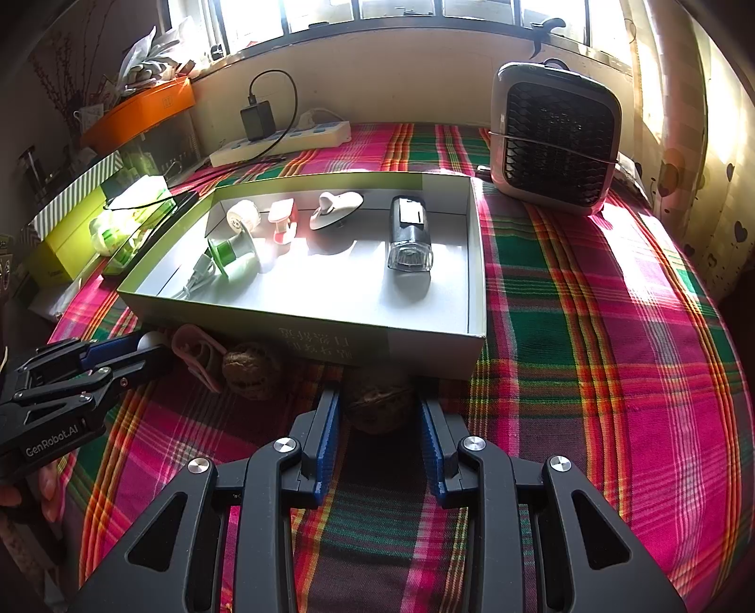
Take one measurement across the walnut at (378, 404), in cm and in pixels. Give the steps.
Actual span ≈ 2.9 cm
Opposite edges: (376, 366), (380, 435)
Span in the image = sqrt((380 - 376)^2 + (435 - 366)^2) = 69 px
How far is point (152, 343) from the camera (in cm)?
13.6
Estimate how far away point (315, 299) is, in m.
0.173
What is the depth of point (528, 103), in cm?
15.9
